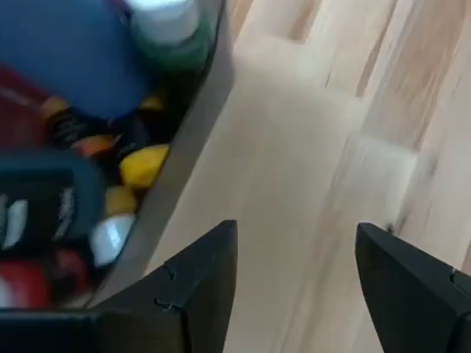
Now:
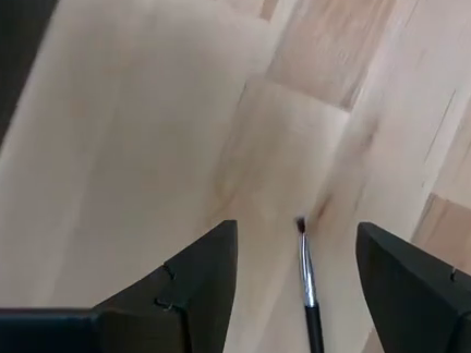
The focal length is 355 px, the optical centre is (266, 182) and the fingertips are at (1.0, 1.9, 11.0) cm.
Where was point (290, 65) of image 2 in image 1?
[376, 125]
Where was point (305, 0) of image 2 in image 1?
[386, 80]
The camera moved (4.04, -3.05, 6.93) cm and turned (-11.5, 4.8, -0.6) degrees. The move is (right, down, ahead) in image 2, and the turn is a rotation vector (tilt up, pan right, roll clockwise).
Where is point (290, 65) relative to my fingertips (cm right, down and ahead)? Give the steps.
Match in image 1: (376, 125)
Lens distortion: small
Without the rotation = (376, 125) rotated by (11.5, -4.8, 0.6) degrees = (350, 52)
Shift in x = 350 - 290 = 60 px
Pixels from centre = 350 - 266 = 84 px
Depth = (focal length * move right - pixels from centre * move ahead) / shift = (355 * 4.04 - 84 * 6.93) / 60 = (1434.2 - 582.12) / 60 = 852.08 / 60 = 14.2 cm
Right of the camera = (x - centre x) * depth / focal length = (290 - 266) * 14.2 / 355 = 1.0 cm
Down from the camera = (y - centre y) * depth / focal length = (65 - 182) * 14.2 / 355 = -4.7 cm
Offset = (right, down, depth) - fingertips = (1.0, -4.7, 14.2) - (1.0, 1.9, 11.0) = (0.0, -6.6, 3.2) cm
Between the fingers? no
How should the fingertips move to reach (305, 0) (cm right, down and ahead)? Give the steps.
Match in image 1: (386, 80)
Lens distortion: small
Without the rotation = (386, 80) rotated by (11.5, -4.8, 0.6) degrees = (363, 2)
Shift in x = 363 - 305 = 58 px
Pixels from centre = 363 - 266 = 97 px
Depth = (focal length * move right - pixels from centre * move ahead) / shift = (355 * 4.04 - 97 * 6.93) / 58 = (1434.2 - 672.21) / 58 = 761.99 / 58 = 13.1 cm
Right of the camera = (x - centre x) * depth / focal length = (305 - 266) * 13.1 / 355 = 1.4 cm
Down from the camera = (y - centre y) * depth / focal length = (0 - 182) * 13.1 / 355 = -6.7 cm
Offset = (right, down, depth) - fingertips = (1.4, -6.7, 13.1) - (1.0, 1.9, 11.0) = (0.4, -8.6, 2.1) cm
Between the fingers? no
